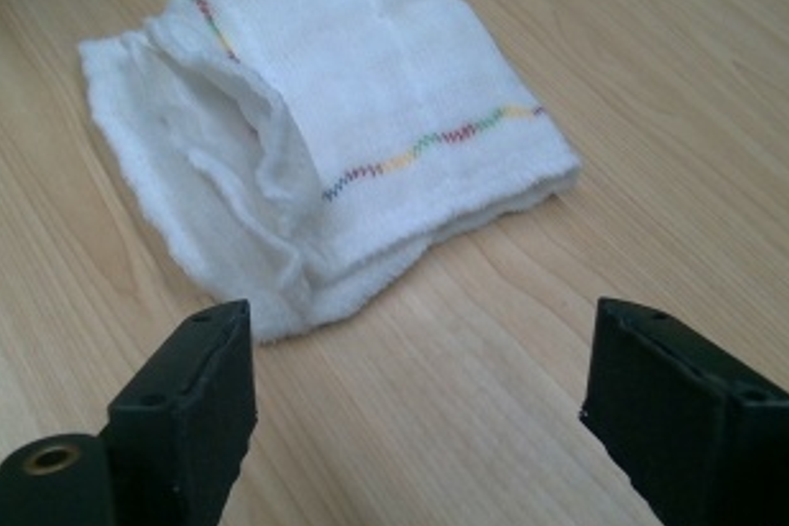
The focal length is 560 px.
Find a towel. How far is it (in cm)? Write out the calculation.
Position in the image: (320, 118)
Edge pixels: (150, 218), (480, 25)
Span in the image = sqrt((480 - 150)**2 + (218 - 25)**2) = 382 px
True span ~ 13.9 cm
Depth = focal length * true span / span in the image = 560 * 13.9 / 382 = 20.4 cm
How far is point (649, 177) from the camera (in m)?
0.230
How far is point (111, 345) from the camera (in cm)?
16.5
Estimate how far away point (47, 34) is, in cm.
21.6
